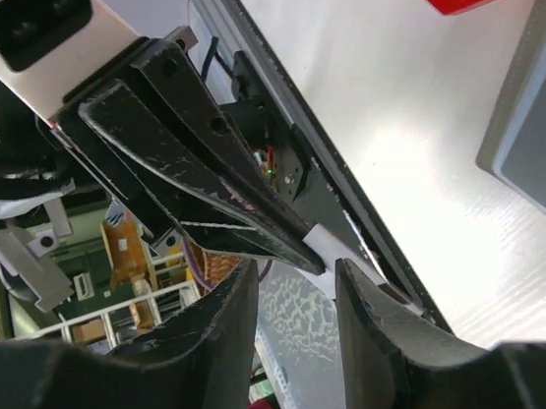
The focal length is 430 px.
Looking at this photo, what's the depth of pixel column 508, row 181?
Answer: Its depth is about 0.221 meters.
Does pixel column 450, row 2 or pixel column 398, row 124 sit farther from the camera?
Answer: It would be pixel column 398, row 124.
Taking depth into account, what's the distance between pixel column 450, row 2 and pixel column 376, row 4?
Answer: They're about 0.110 meters apart.
is pixel column 434, row 321 further away than 0.2 meters from cam
Answer: yes
